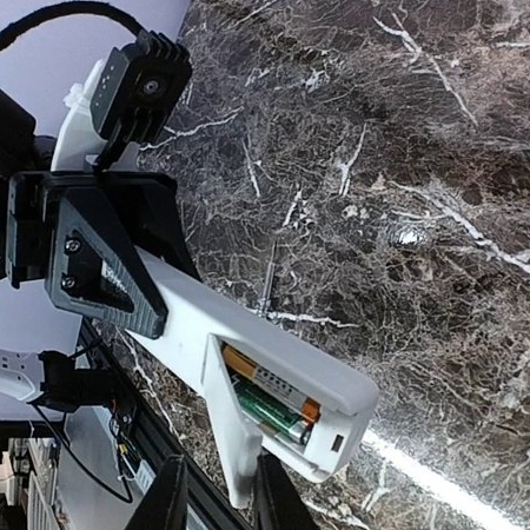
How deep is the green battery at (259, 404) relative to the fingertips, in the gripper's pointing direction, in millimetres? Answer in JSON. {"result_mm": 38}
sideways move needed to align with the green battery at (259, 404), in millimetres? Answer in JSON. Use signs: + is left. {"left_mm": -13}
